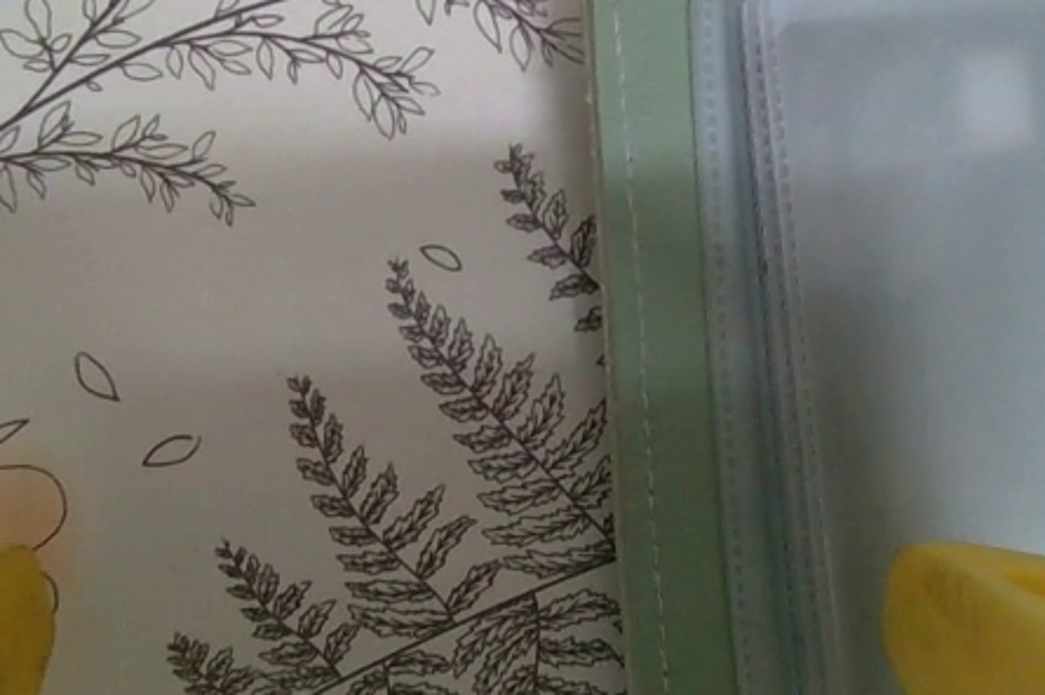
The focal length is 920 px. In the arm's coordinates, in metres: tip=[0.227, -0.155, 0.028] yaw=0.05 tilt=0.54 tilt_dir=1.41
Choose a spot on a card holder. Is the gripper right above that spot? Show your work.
Card holder: pixel (956, 160)
Spot straight below the gripper: (482, 541)
Gap right in the picture ≈ 0.056 m
Gap up in the picture ≈ 0.044 m
Picture right, in the arm's axes = (cos(yaw), sin(yaw)) = (cos(0.05), sin(0.05)) = (0.999, 0.050)
Picture up, in the arm's axes = (-sin(yaw), cos(yaw)) = (-0.050, 0.999)
Move = gap right * picture right + gap up * picture up = 0.056 * (0.999, 0.050) + 0.044 * (-0.050, 0.999) = (0.054, 0.047) m
Goal = tip + move = (0.227, -0.155) + (0.054, 0.047) = (0.281, -0.108) m
Distance to move = sqrt(0.054^2 + 0.047^2) = 0.072 m
Lined up (within 0.02 m)? 0.072 >= 0.02, so no
